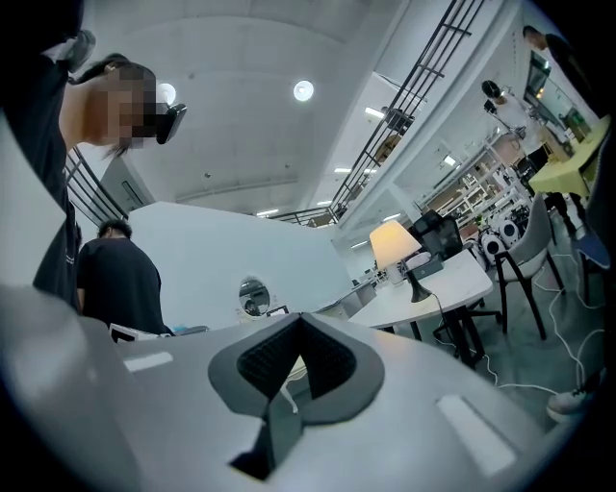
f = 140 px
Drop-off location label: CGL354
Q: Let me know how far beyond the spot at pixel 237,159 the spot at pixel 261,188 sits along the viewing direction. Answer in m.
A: 1.44 m
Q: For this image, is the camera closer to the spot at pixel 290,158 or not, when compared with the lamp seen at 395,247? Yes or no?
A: no
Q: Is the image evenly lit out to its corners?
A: No, the room is brightly lit but the corners of the fisheye view are black.
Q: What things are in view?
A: A dark gripper, a table lamp, a white table, chairs, a round mirror, railings, cables and several people are in view.
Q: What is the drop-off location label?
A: The drop-off location label is CGL354.
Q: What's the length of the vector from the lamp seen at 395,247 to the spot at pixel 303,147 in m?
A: 5.64 m
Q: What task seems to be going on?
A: Possibly a robot demonstration or teleoperation session
